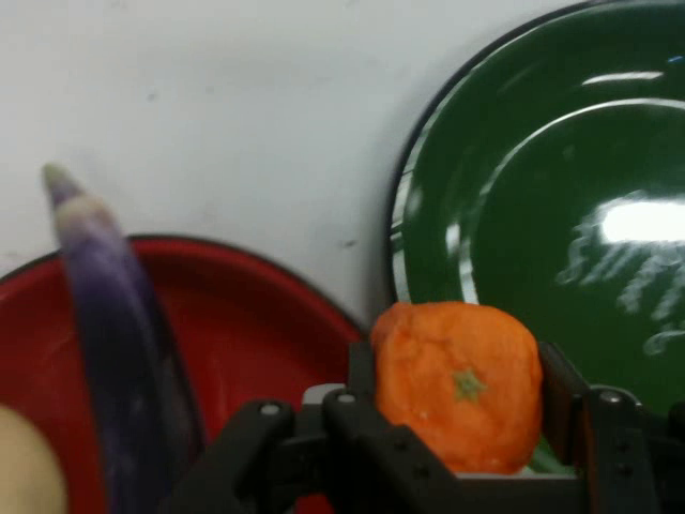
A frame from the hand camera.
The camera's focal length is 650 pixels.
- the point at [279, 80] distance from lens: 12.9 inches
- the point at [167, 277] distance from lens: 11.1 inches
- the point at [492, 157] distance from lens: 11.4 inches
